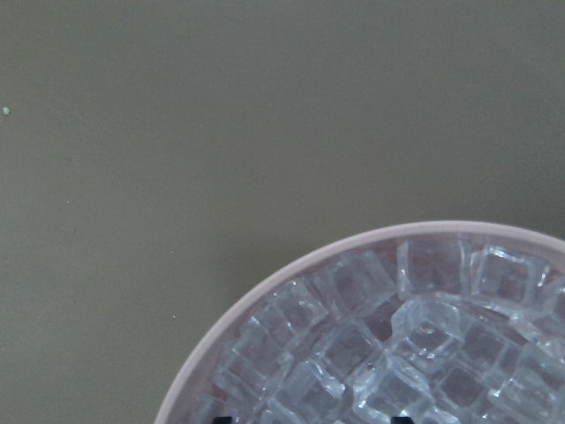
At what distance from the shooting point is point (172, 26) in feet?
0.738

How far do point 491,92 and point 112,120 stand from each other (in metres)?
0.208

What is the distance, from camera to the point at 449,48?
222 millimetres

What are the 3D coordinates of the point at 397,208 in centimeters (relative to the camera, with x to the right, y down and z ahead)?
(6.3, -0.3, 22.5)

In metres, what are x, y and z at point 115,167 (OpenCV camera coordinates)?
(-0.093, -0.026, 0.228)

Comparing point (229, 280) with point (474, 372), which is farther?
point (229, 280)

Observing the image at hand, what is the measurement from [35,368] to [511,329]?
24.5 cm

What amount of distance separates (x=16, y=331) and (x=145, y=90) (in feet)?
0.505

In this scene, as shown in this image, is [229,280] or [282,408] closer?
[282,408]

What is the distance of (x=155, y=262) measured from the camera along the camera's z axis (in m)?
0.228

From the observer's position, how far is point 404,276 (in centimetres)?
16.7

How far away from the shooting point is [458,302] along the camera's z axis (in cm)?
16.7

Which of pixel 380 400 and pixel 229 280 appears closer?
pixel 380 400

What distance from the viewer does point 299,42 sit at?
8.81 inches

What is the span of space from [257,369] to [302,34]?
172 mm

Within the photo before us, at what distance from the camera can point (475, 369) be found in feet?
0.555

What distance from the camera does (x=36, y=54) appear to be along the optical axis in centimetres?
22.7

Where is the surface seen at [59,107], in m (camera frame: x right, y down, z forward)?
(-0.124, -0.059, 0.227)

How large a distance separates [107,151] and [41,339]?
113 mm

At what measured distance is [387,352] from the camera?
171 mm

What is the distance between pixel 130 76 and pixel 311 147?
10.7 centimetres
